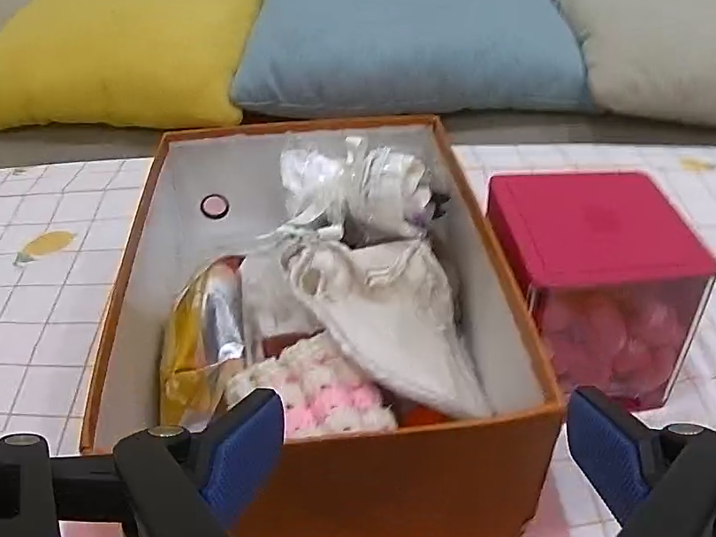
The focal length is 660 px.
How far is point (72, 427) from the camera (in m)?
0.387
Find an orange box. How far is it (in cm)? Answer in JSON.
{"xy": [464, 480], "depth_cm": 29.6}
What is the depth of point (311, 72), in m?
0.715
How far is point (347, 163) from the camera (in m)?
0.456
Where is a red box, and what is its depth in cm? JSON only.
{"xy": [616, 277], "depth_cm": 35.5}
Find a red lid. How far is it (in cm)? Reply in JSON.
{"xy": [582, 229], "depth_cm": 39.0}
